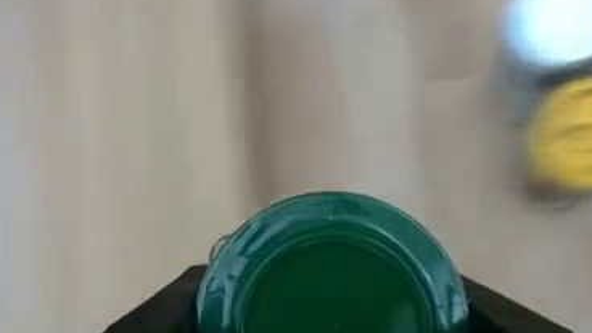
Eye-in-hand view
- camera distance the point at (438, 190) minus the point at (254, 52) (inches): -2.6
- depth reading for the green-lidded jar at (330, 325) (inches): 3.1
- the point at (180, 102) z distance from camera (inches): 9.8
